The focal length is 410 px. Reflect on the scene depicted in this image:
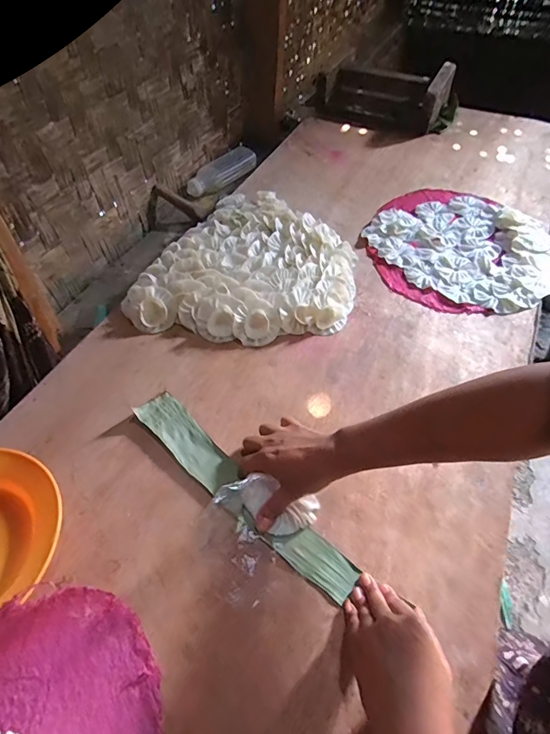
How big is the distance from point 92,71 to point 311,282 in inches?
20.45

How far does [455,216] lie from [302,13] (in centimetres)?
87.8

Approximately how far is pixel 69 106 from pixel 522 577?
1.690 m

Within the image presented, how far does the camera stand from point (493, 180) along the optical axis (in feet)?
3.082

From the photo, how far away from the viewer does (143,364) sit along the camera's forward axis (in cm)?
62.8

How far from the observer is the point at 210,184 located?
3.415 feet

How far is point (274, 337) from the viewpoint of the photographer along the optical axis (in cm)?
65.9

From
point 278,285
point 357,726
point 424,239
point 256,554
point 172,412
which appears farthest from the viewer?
point 424,239

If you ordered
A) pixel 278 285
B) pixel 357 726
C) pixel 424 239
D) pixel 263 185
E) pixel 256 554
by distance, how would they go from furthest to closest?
pixel 263 185, pixel 424 239, pixel 278 285, pixel 256 554, pixel 357 726

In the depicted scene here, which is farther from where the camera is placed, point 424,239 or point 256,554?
point 424,239

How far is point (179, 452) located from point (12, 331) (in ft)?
0.905

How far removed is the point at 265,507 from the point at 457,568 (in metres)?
0.222

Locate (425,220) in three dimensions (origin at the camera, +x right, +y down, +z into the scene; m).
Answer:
(0.311, -0.303, 0.852)

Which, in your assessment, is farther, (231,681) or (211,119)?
(211,119)

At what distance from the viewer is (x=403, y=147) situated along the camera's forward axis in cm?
102.8

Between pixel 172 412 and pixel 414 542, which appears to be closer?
pixel 414 542

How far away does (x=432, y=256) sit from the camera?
2.584 feet

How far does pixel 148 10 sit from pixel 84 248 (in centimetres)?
45.1

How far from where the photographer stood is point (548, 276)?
73.1 cm

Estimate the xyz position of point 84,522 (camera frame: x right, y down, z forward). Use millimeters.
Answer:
(-222, 181, 482)

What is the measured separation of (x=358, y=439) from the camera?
1.443ft

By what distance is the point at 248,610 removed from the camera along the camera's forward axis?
16.65 inches

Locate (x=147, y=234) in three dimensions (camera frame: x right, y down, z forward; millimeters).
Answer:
(-298, -309, 965)
